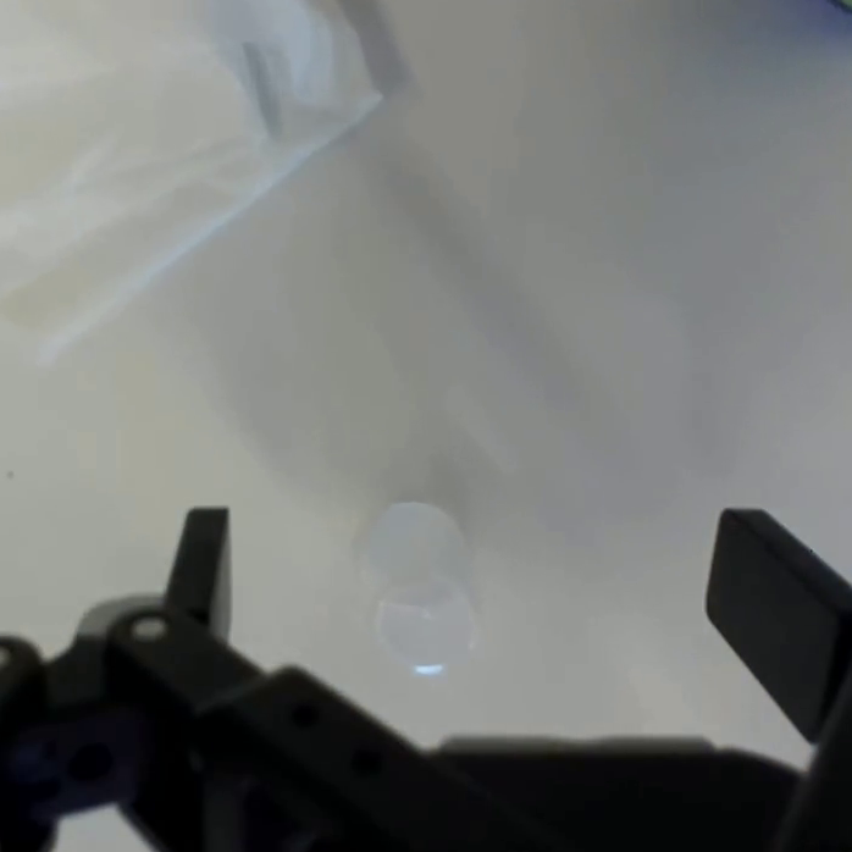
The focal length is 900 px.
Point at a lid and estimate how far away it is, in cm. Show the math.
Location: (419, 587)
Edges: (374, 592), (467, 583)
Apparent size = sqrt((467 - 374)**2 + (592 - 583)**2) = 93 px
Physical size ~ 2.1 cm
Depth = focal length * physical size / apparent size = 900 * 2.1 / 93 = 20.3 cm
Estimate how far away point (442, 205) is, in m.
0.179
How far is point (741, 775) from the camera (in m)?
0.092
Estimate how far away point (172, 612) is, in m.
0.121
